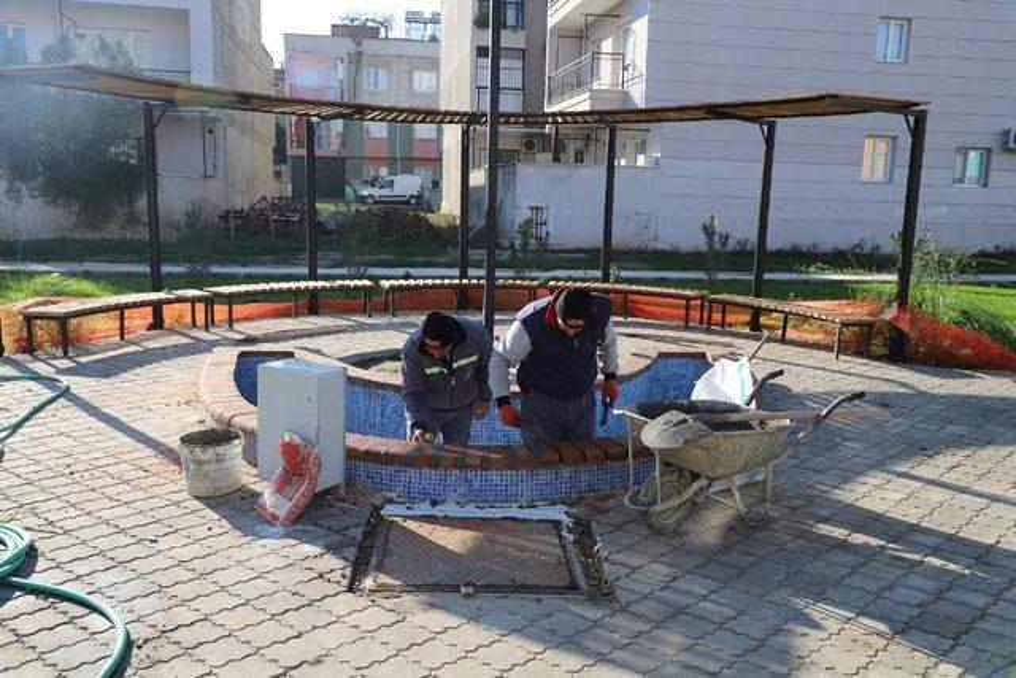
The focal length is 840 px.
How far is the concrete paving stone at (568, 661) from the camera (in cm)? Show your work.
Endpoints: (541, 655), (596, 666)
Actual size ≈ 23.3 cm
Size in the image = sqrt((596 - 541)^2 + (666 - 655)^2) = 56 px
Distance from the camera = focal length * actual size / size in the image = 840 * 23.3 / 56 = 349.5 cm
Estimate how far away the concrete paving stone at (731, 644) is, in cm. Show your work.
Endpoints: (702, 637), (753, 649)
Actual size ≈ 22.4 cm
Size in the image = sqrt((753 - 702)^2 + (649 - 637)^2) = 52 px
Distance from the camera = focal length * actual size / size in the image = 840 * 22.4 / 52 = 361.8 cm
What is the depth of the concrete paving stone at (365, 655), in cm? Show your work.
Endpoints: (332, 660), (401, 655)
Actual size ≈ 28.5 cm
Size in the image = sqrt((401 - 332)^2 + (660 - 655)^2) = 69 px
Distance from the camera = focal length * actual size / size in the image = 840 * 28.5 / 69 = 347.0 cm
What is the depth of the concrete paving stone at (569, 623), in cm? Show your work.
Endpoints: (541, 630), (593, 622)
Actual size ≈ 23.6 cm
Size in the image = sqrt((593 - 541)^2 + (630 - 622)^2) = 53 px
Distance from the camera = focal length * actual size / size in the image = 840 * 23.6 / 53 = 374.0 cm
